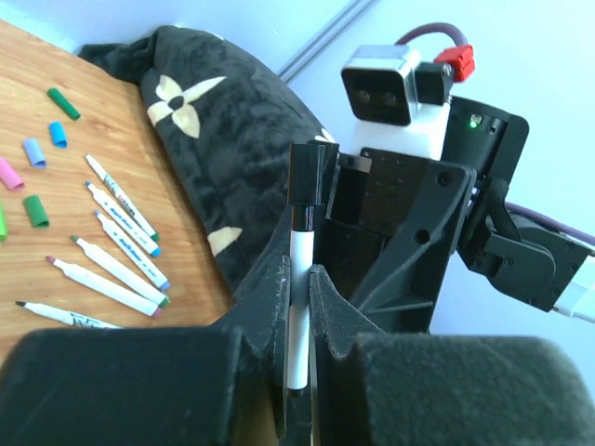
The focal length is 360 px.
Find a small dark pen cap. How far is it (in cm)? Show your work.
Position in the image: (307, 157)
Opposite edges: (304, 206), (307, 144)
Size in pixels = √((307 - 304)² + (206 - 144)²) = 62 px
Actual size ≈ 2.2 cm
Distance from the camera = focal length · actual size / size in pixels = 360 · 2.2 / 62 = 12.8 cm
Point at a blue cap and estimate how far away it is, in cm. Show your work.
Position in the image: (33, 152)
Opposite edges: (28, 139), (40, 167)
Size in pixels = √((40 - 28)² + (167 - 139)²) = 30 px
Actual size ≈ 3.2 cm
Distance from the camera = focal length · actual size / size in pixels = 360 · 3.2 / 30 = 38.4 cm
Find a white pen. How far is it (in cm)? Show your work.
Position in the image: (104, 200)
Opposite edges: (86, 182), (158, 254)
Size in pixels = √((158 - 86)² + (254 - 182)²) = 102 px
Actual size ≈ 11.2 cm
Distance from the camera = focal length · actual size / size in pixels = 360 · 11.2 / 102 = 39.5 cm
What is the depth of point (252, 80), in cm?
55.7
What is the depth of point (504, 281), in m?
0.265
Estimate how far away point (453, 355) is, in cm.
3.4
